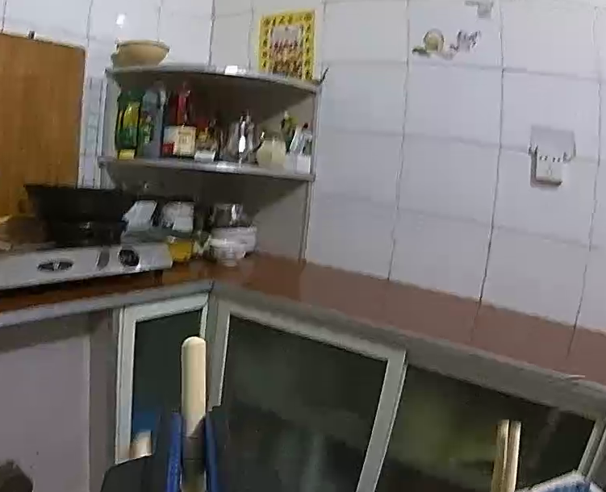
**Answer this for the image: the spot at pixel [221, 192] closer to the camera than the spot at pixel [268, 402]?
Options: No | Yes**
No

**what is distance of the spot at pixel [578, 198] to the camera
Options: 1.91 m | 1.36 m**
1.36 m

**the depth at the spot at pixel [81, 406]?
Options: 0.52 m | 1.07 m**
1.07 m

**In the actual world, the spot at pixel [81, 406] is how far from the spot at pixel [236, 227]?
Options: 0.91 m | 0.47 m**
0.91 m

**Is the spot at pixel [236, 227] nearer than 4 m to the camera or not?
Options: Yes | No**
Yes

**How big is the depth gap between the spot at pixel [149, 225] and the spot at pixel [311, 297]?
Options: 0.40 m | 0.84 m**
0.40 m

